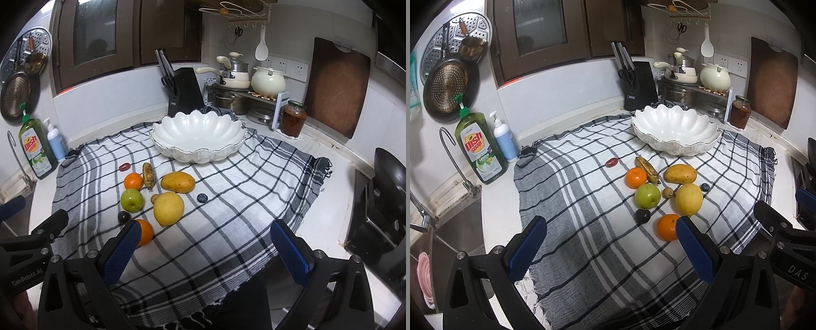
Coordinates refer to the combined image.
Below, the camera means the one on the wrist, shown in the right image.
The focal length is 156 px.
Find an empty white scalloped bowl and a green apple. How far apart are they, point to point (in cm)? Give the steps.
Empty white scalloped bowl: at (675, 129), depth ≈ 51.0 cm
Green apple: at (647, 196), depth ≈ 27.1 cm
Gap in the image plane ≈ 25.5 cm
Depth gap = 51.0 - 27.1 = 23.9 cm
Total distance = √(gap in the image plane² + depth gap²) = √(25.5² + 23.9²) = 34.9 cm
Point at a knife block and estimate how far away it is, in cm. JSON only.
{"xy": [640, 85], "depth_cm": 56.9}
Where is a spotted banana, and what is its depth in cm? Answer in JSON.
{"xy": [647, 170], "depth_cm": 34.1}
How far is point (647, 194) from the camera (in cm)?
27.2
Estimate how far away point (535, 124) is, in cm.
52.1
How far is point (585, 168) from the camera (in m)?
0.40
